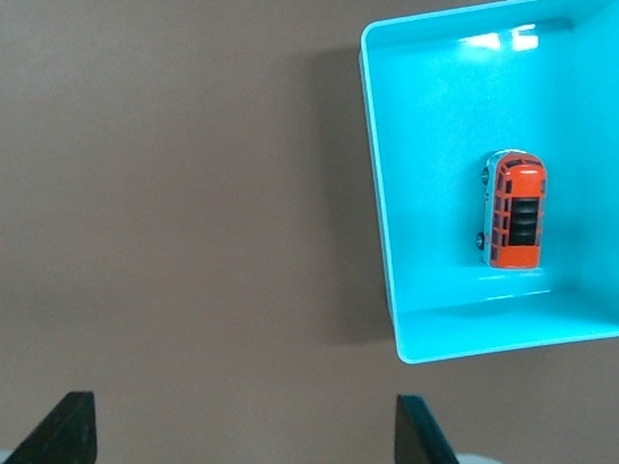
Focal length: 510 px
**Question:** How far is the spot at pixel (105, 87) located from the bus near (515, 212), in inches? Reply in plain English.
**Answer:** The distance of the spot at pixel (105, 87) from the bus near (515, 212) is about 17.6 in.

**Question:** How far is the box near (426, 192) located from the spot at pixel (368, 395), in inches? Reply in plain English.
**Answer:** The distance of the box near (426, 192) from the spot at pixel (368, 395) is about 10.0 in.

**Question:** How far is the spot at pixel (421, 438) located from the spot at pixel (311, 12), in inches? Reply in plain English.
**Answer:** The distance of the spot at pixel (421, 438) from the spot at pixel (311, 12) is about 19.1 in.

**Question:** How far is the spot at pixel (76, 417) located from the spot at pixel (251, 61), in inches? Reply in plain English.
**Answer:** The distance of the spot at pixel (76, 417) from the spot at pixel (251, 61) is about 18.1 in.

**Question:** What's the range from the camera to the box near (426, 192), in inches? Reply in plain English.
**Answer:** Measured from the camera, the box near (426, 192) is 22.5 in away.

